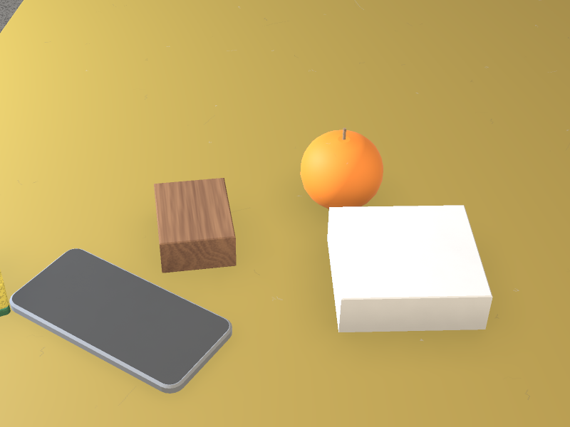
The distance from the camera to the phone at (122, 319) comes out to 65.3 cm.
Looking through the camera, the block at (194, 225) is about 70.0 cm away.
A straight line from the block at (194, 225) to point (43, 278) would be 11.8 cm long.
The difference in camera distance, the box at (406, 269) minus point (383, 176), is -14.2 cm.
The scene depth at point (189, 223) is 70.1 cm.
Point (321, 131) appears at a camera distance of 85.4 cm.
